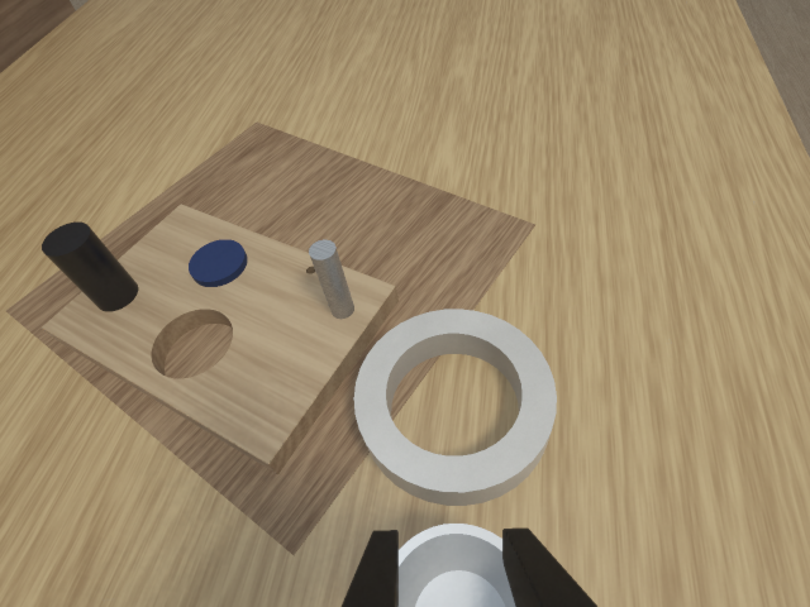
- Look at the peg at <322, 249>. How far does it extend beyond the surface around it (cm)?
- 5.8 centimeters
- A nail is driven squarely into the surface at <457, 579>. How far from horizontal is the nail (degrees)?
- 90°
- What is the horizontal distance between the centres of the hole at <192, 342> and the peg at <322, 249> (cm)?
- 10.1 centimeters
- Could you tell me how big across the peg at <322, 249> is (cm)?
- 1.6 centimeters
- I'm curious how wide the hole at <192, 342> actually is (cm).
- 5.4 centimeters
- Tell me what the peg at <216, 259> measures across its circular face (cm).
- 4.1 centimeters
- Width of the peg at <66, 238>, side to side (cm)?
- 3.0 centimeters
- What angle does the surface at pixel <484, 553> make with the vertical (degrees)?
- 6°
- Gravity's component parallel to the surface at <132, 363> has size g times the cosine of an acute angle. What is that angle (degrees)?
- 90°
